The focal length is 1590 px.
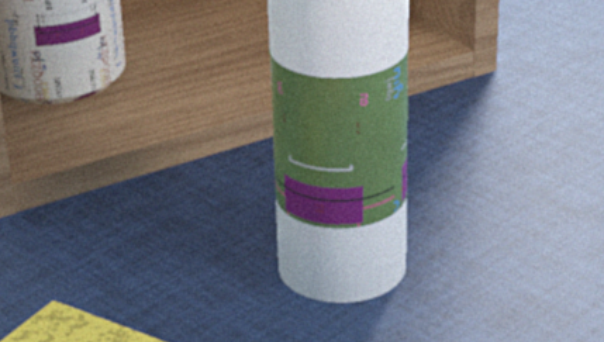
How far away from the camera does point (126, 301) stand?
0.73 meters

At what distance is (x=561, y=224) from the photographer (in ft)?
2.55

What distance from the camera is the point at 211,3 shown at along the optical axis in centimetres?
97.6

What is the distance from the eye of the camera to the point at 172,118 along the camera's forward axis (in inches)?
33.42

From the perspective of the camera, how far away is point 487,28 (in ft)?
2.97

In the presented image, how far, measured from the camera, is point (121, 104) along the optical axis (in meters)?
0.86

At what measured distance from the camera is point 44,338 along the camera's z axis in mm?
659
